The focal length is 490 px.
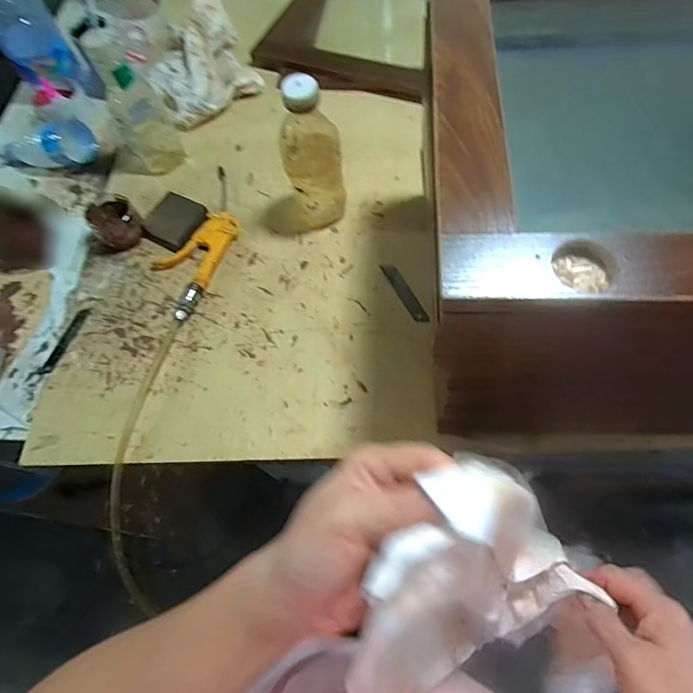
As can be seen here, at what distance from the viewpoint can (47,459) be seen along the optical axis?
1.890ft

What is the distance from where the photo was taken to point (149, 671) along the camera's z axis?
290mm

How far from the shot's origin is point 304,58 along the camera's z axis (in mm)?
846

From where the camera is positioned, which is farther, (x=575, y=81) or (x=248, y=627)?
(x=575, y=81)

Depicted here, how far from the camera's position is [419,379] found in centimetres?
56.0

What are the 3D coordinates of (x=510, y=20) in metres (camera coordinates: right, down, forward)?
(0.132, -0.263, 0.369)

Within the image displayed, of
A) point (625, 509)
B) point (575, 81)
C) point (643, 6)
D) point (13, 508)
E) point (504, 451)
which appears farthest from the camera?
point (13, 508)

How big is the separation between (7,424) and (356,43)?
2.713 ft

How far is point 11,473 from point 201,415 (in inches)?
39.08

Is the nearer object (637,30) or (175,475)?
(637,30)

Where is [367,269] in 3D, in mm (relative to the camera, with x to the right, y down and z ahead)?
(29, -104, 637)

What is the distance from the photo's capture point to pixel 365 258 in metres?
0.645

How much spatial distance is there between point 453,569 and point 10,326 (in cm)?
67.8

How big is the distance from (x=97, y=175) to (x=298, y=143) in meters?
0.419

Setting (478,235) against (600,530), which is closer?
(478,235)

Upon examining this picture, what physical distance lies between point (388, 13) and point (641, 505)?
1347mm

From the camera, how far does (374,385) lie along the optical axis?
0.573 metres

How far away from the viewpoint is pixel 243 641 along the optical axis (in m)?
0.281

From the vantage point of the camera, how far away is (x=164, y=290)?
2.149 ft

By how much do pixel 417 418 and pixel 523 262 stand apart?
11.91 inches

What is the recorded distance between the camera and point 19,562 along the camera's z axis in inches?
61.53

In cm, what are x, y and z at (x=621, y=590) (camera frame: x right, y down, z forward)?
(20.0, 17.5, 35.8)

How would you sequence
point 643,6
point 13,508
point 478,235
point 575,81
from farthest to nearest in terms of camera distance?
1. point 13,508
2. point 643,6
3. point 575,81
4. point 478,235
